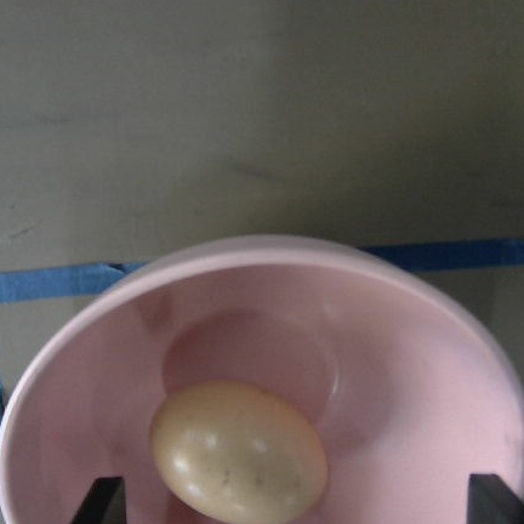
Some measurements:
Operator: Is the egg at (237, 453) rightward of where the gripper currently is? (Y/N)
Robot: N
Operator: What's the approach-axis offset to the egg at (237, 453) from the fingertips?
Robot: 6 mm or so.
